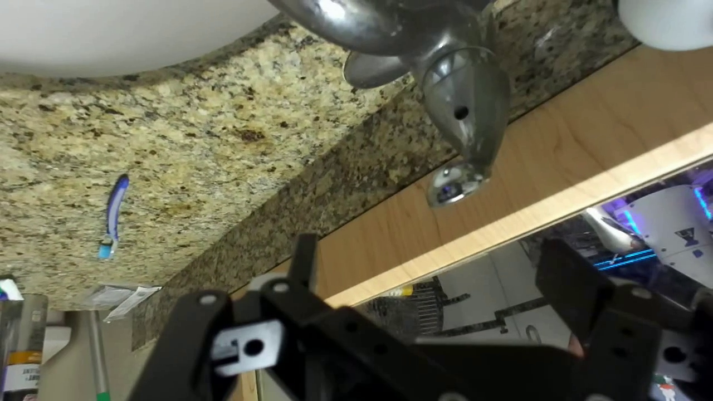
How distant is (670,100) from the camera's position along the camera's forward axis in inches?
8.73

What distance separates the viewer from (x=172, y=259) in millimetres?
562

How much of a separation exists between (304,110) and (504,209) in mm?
174

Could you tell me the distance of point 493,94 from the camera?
0.22 metres

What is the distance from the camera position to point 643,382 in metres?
0.08

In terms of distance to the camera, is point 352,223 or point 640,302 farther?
point 352,223

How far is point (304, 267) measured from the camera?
0.13 metres

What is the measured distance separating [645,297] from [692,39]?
0.13 metres

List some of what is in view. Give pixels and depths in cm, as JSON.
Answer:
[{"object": "tap", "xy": [466, 102], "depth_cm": 21.4}]

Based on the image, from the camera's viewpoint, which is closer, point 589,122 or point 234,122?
point 589,122

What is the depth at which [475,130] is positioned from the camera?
211mm

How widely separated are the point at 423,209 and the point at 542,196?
3.40 inches

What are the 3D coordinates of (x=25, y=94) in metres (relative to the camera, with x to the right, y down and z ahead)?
(-0.216, -0.070, 0.265)

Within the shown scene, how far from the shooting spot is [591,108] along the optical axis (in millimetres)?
249

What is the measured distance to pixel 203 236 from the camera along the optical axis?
1.701ft

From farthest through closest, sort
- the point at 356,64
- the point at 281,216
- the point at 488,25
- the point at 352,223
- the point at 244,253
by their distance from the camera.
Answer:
1. the point at 244,253
2. the point at 281,216
3. the point at 352,223
4. the point at 356,64
5. the point at 488,25

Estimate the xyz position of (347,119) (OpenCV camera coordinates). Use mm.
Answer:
(-10, -73, 359)

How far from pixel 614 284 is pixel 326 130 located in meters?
0.28
